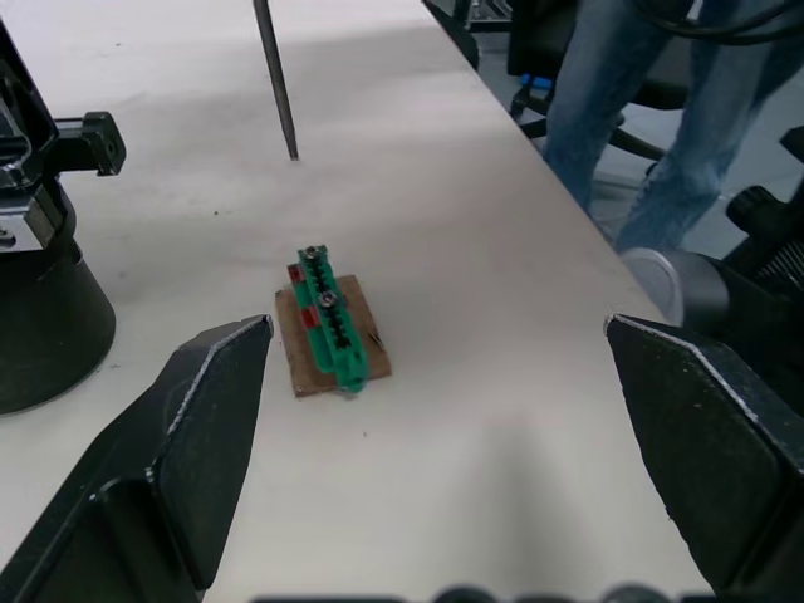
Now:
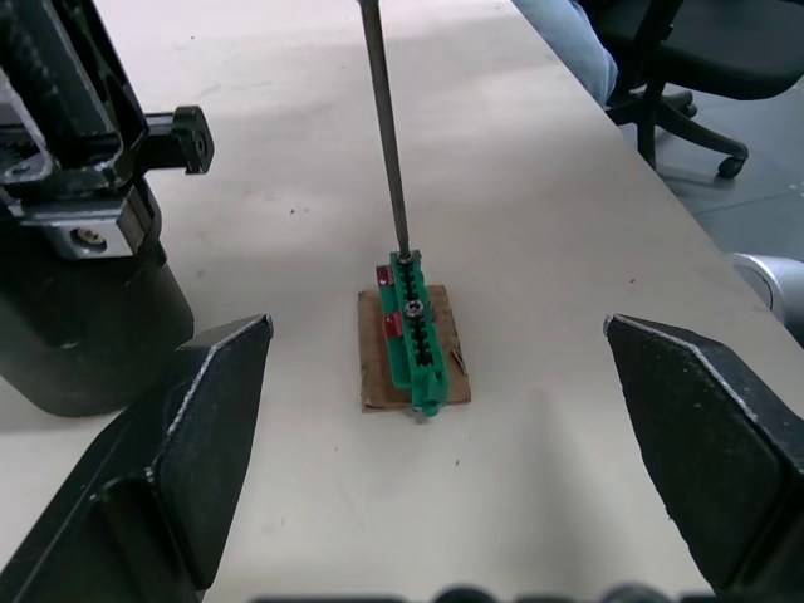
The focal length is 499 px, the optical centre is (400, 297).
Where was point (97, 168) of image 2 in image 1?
[4, 169]
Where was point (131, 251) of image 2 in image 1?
[40, 246]
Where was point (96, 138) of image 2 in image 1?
[2, 141]
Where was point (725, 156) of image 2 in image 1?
[651, 162]
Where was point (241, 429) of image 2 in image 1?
on the gripper
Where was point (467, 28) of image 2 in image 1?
[390, 39]
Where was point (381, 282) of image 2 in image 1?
[293, 279]
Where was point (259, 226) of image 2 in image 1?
[182, 228]
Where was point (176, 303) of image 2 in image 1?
[95, 299]
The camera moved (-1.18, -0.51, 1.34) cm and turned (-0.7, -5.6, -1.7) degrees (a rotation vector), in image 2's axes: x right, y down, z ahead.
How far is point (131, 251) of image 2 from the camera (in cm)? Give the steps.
Same point in image 1: (40, 246)
Lens distortion: small
Without the rotation = (40, 246) rotated by (0.7, 5.6, 1.7) degrees = (111, 234)
Shift in x = 111 - 131 = -20 px
Pixels from centre = 111 - 400 = -289 px
Depth = (focal length * move right - pixels from centre * move ahead) / shift = (499 * (-1.18) - (-289) * 1.34) / (-20) = (-588.82 - (-387.26)) / (-20) = -201.56 / (-20) = 10.1 cm
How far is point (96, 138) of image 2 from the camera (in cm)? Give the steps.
Same point in image 1: (2, 141)
Lens distortion: small
Without the rotation = (2, 141) rotated by (0.7, 5.6, 1.7) degrees = (79, 135)
Shift in x = 79 - 96 = -17 px
Pixels from centre = 79 - 400 = -321 px
Depth = (focal length * move right - pixels from centre * move ahead) / shift = (499 * (-1.18) - (-321) * 1.34) / (-17) = (-588.82 - (-430.14)) / (-17) = -158.68 / (-17) = 9.3 cm
